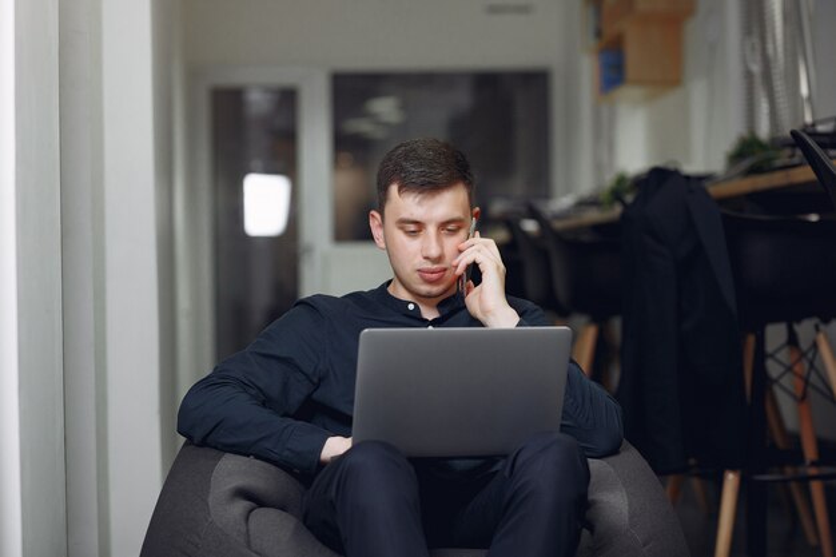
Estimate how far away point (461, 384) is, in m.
1.628
